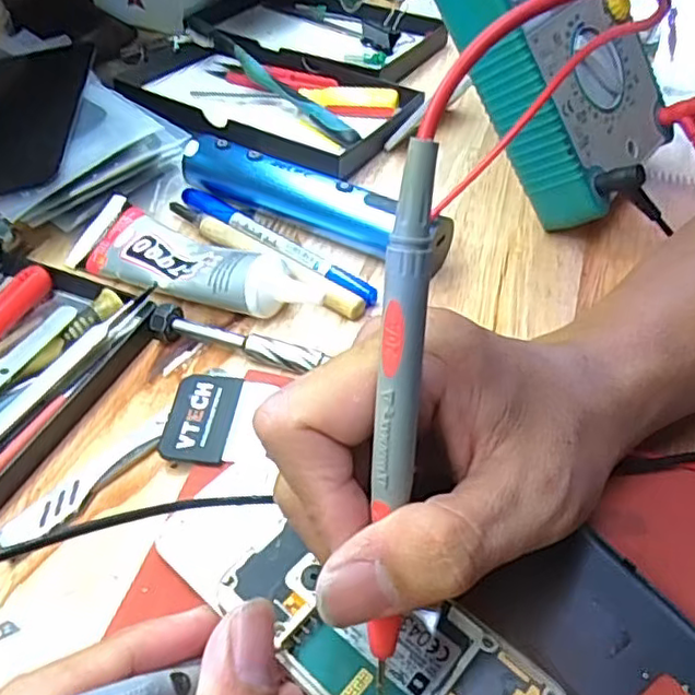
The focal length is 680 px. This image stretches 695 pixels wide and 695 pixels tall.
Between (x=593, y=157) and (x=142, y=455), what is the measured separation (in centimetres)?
24.7

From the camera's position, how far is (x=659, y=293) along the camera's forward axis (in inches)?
9.61

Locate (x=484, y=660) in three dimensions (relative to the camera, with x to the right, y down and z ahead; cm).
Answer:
(3.8, 8.7, 18.9)

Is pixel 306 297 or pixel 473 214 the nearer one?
pixel 306 297

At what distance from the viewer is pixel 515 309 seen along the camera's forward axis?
0.316 metres

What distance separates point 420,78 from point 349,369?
0.386 metres

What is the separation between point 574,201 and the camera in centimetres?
33.0

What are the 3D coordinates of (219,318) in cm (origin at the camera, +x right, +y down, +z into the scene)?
(-6.0, -1.4, 31.8)

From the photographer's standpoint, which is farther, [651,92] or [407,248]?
[651,92]

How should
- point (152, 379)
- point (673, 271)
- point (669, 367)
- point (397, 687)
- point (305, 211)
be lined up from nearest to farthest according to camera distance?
1. point (397, 687)
2. point (669, 367)
3. point (673, 271)
4. point (152, 379)
5. point (305, 211)

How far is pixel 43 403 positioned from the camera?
0.268m

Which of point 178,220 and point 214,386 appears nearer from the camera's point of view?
point 214,386

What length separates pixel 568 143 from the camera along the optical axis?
1.031 ft

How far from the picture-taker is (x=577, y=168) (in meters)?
0.320

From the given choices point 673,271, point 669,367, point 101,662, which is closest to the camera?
point 101,662

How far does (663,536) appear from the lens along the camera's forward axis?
232 mm

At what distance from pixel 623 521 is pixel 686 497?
28 millimetres

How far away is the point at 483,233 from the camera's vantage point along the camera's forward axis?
36.0cm

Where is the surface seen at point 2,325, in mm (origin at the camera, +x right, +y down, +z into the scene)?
(-155, -10, 304)

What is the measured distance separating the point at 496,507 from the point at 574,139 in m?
0.224

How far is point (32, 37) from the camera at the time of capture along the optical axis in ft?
1.465

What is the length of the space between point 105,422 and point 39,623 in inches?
3.25

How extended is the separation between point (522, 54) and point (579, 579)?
221 millimetres
